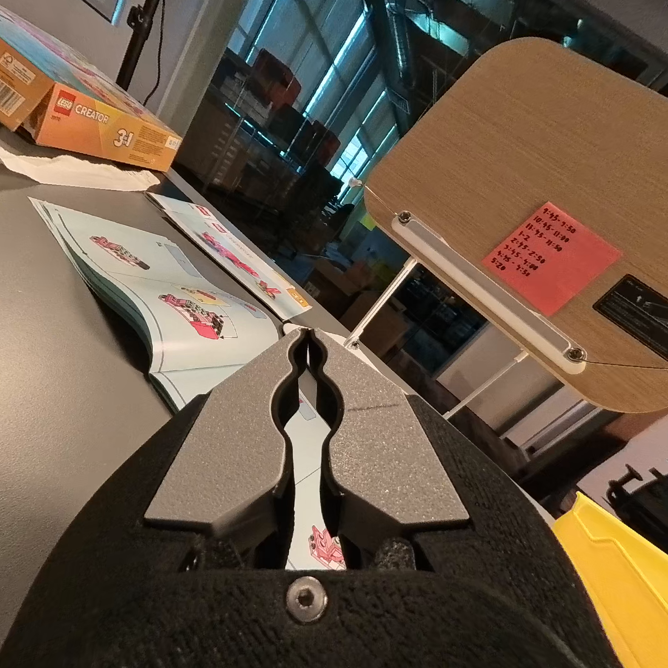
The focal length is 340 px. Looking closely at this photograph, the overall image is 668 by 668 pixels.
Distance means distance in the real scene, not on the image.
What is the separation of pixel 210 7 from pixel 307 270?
7.116 feet

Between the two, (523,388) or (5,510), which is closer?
(5,510)

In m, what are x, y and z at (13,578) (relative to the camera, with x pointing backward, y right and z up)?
(-0.092, -0.099, -0.075)

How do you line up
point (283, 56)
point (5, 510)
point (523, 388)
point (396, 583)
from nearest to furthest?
point (396, 583)
point (5, 510)
point (523, 388)
point (283, 56)

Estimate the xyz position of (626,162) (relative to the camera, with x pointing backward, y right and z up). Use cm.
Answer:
(-33.4, 25.3, 14.7)

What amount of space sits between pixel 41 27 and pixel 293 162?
2.549 m

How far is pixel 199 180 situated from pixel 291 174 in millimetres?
1308

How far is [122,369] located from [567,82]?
45.8 centimetres

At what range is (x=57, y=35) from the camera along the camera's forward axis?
2.394 meters

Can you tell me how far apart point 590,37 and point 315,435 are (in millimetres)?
3950

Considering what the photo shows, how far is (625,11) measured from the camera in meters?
2.142

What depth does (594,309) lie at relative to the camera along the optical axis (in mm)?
313

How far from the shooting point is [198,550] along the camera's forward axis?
0.055m

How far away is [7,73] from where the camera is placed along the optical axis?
0.299 meters

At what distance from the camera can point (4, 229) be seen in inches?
8.26

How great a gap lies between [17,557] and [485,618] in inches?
5.34

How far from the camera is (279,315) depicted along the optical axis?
399 millimetres

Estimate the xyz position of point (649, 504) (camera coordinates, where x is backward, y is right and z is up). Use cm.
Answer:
(-213.7, 188.7, -104.5)

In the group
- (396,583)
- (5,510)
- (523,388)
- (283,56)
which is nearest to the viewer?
(396,583)

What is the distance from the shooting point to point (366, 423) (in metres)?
0.086

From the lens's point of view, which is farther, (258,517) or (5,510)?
(5,510)

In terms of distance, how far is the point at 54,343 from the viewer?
0.168 metres

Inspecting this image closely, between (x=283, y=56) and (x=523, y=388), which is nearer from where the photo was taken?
(x=523, y=388)
